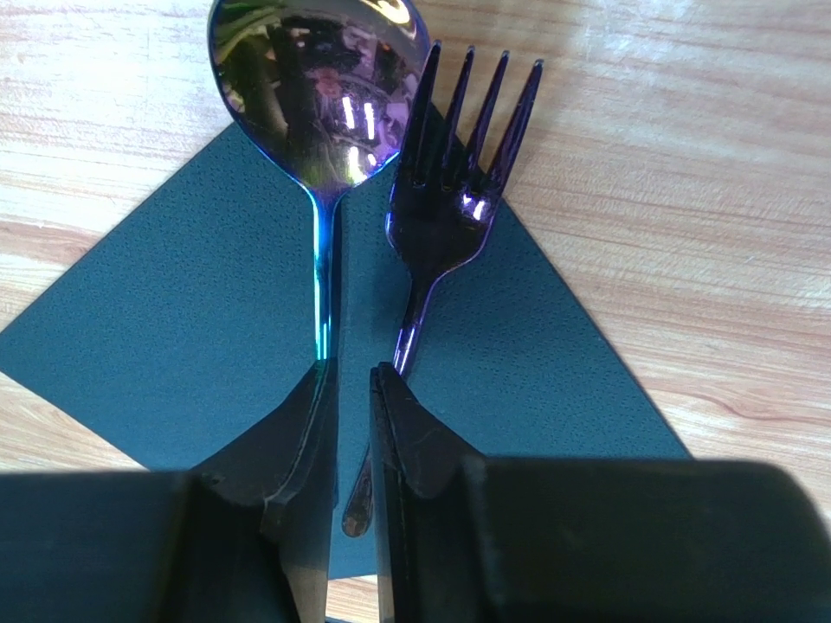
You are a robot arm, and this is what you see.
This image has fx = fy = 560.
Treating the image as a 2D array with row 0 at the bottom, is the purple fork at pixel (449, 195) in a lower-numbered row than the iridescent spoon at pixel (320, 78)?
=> yes
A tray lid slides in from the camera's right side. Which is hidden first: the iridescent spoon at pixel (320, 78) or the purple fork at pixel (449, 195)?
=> the purple fork
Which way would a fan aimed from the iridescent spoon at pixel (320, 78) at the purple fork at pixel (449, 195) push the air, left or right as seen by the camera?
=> right
